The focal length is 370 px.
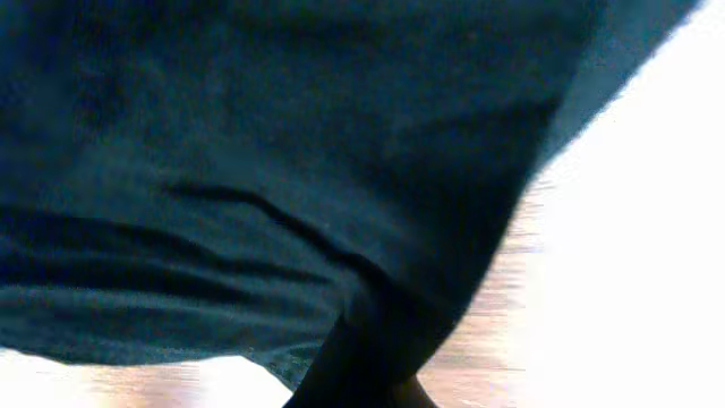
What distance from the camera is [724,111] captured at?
0.06 metres

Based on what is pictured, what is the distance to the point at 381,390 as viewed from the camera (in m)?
0.06

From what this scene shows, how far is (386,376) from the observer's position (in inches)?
2.50
